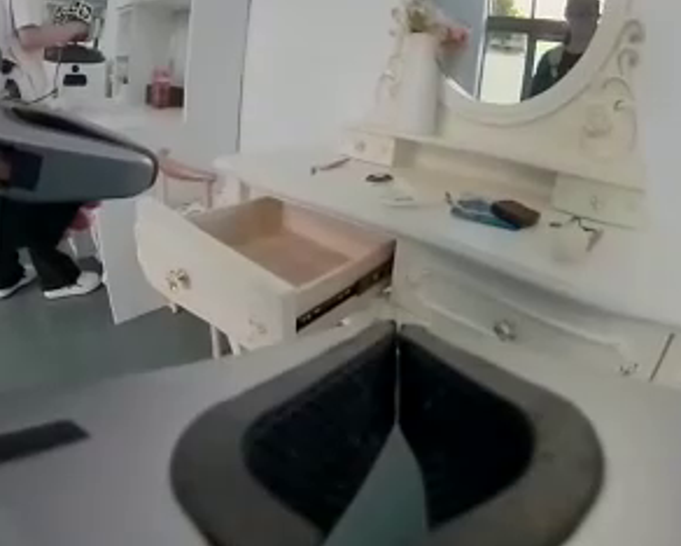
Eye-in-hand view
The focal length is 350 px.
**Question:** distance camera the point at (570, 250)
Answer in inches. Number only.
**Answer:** 16.5

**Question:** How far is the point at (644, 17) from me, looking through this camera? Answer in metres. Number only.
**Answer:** 0.407

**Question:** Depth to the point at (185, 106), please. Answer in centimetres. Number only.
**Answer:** 118.7

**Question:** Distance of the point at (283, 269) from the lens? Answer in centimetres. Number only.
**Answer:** 65.2

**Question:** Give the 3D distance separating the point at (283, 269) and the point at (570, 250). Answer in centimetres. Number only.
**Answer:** 47.0

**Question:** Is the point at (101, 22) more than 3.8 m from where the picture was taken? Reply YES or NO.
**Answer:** NO

